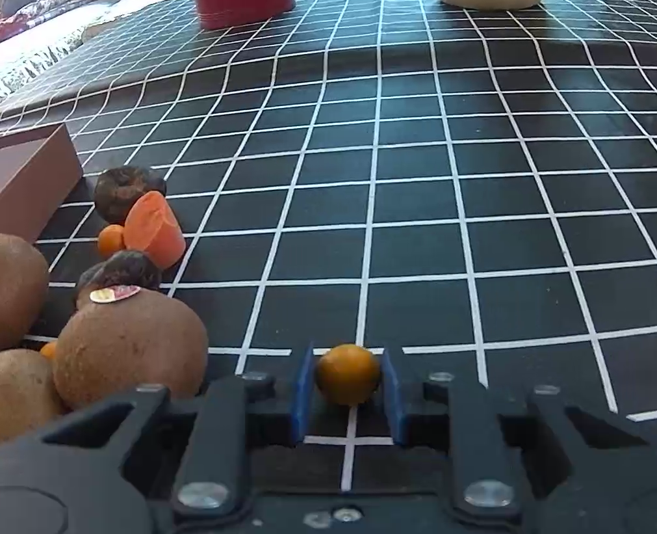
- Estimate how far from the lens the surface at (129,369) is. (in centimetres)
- Roughly 14.9 centimetres from the viewpoint.
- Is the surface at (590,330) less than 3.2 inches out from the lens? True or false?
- False
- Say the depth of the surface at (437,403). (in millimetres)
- About 95 millimetres.
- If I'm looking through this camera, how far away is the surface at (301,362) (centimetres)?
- It's roughly 11.8 centimetres from the lens.
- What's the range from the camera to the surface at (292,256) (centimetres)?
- Its depth is about 23.6 centimetres.
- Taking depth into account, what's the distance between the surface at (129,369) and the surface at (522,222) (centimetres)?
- My estimate is 18.9 centimetres.
